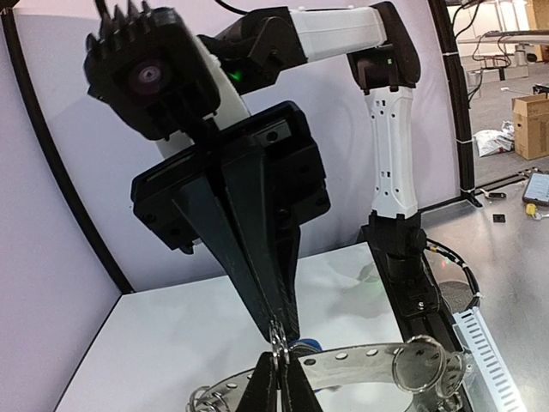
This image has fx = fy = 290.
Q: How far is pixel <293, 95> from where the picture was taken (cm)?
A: about 58.0 cm
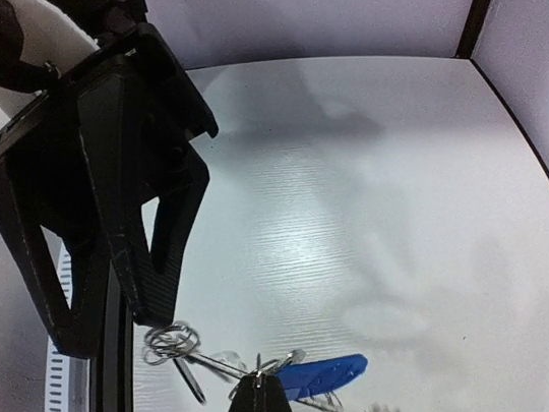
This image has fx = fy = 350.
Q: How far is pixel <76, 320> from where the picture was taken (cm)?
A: about 10.3 cm
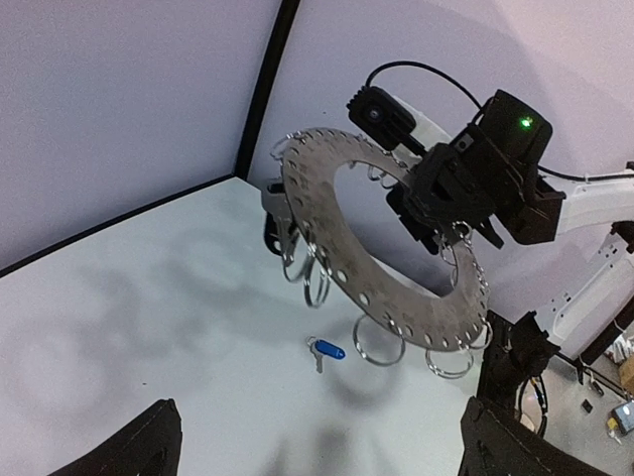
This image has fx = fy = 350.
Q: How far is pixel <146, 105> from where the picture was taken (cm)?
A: about 53.1 cm
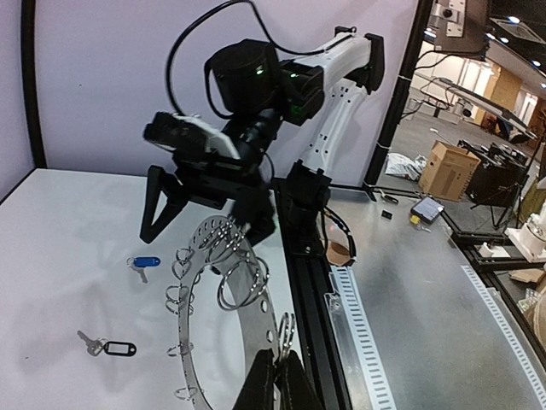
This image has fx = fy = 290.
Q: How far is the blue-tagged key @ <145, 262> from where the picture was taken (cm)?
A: about 48.7 cm
